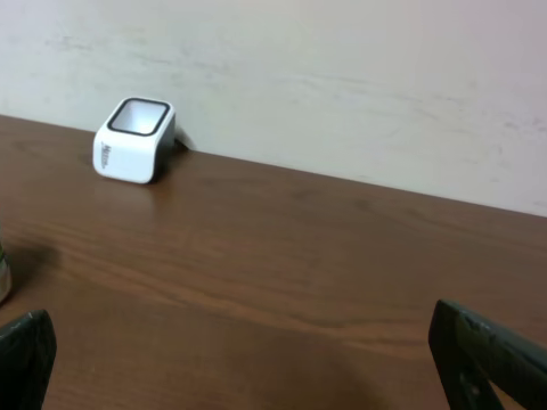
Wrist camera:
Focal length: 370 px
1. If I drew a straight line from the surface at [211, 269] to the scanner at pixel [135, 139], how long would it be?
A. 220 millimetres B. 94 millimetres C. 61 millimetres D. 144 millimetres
A. 220 millimetres
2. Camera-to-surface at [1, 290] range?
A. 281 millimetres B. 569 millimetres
A. 281 millimetres
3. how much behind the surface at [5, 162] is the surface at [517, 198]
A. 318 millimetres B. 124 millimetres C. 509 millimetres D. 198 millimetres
B. 124 millimetres
